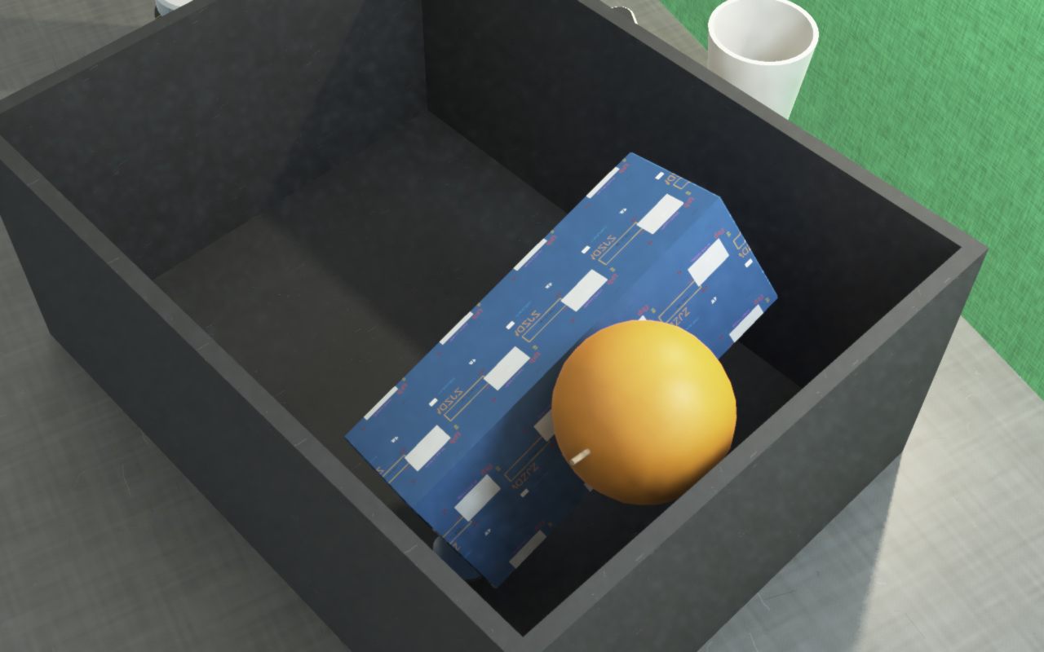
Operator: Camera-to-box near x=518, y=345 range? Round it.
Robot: 62 centimetres
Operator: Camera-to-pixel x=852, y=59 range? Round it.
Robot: 127 centimetres
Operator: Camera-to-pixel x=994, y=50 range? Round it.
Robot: 110 centimetres
